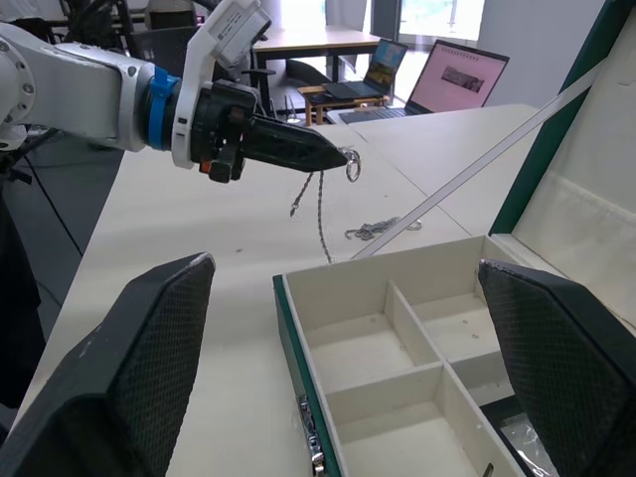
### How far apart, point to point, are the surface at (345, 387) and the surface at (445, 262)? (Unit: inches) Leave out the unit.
5.4

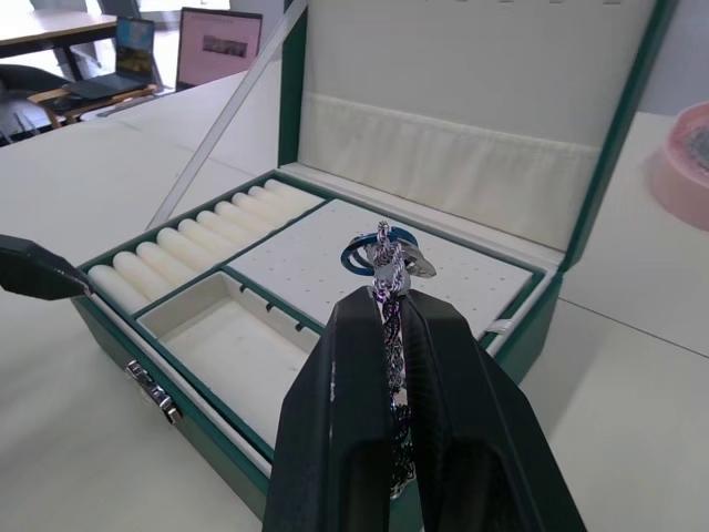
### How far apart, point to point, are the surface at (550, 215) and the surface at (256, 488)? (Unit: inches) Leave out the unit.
7.7

